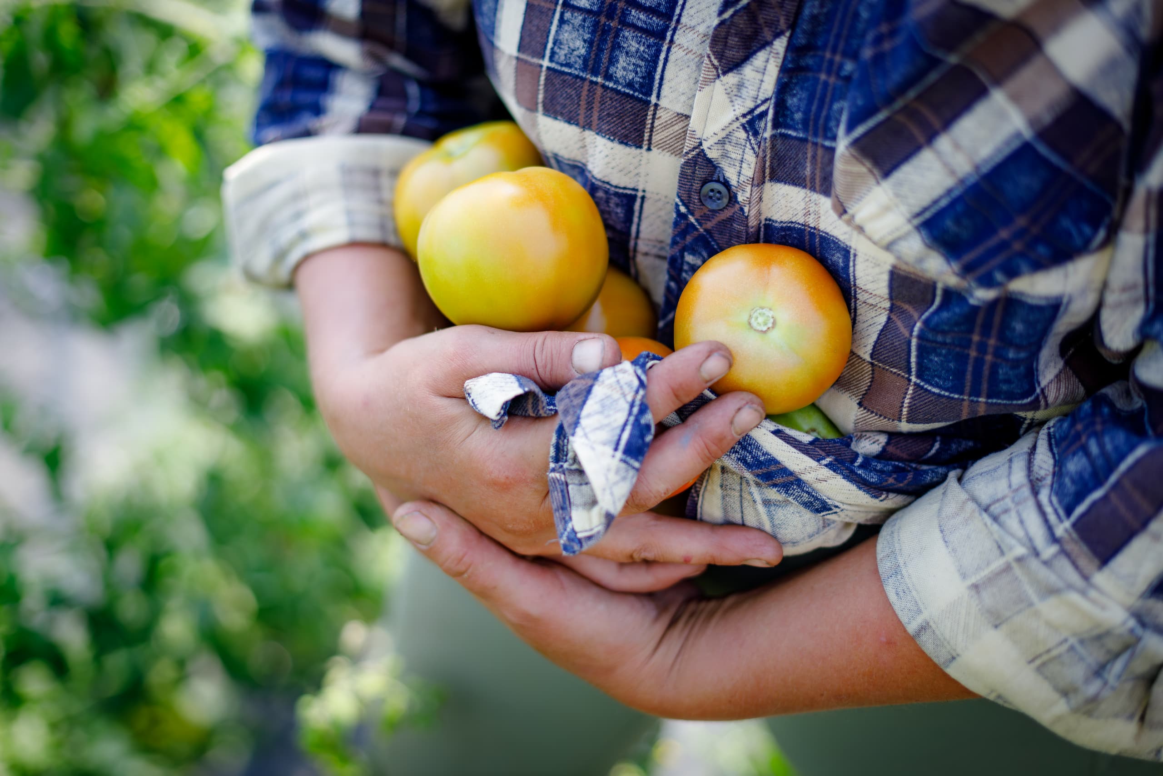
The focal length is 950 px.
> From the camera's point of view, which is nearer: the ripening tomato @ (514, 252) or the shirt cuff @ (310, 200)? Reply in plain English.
Pretty sure it's the ripening tomato.
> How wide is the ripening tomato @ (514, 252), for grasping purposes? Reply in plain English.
About 2.7 in.
